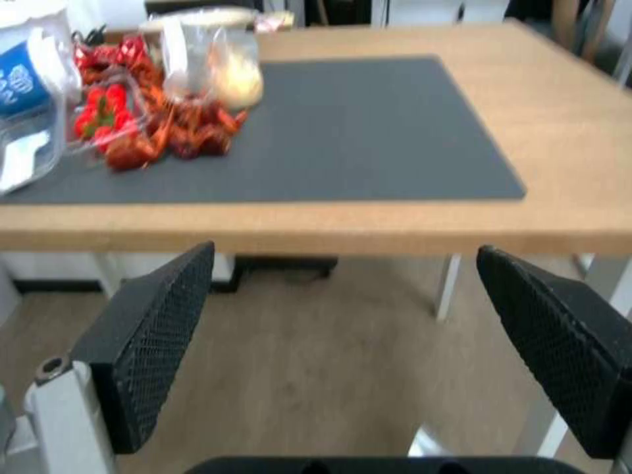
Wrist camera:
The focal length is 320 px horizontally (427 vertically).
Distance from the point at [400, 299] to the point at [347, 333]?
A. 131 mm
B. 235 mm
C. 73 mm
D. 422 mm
B. 235 mm
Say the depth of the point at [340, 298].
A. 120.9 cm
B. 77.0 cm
A. 120.9 cm
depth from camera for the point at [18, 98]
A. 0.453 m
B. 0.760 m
A. 0.453 m
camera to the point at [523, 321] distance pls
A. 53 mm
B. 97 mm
B. 97 mm
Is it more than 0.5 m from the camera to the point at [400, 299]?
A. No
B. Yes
B. Yes
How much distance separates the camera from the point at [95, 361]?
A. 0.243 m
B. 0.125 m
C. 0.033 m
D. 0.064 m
D. 0.064 m
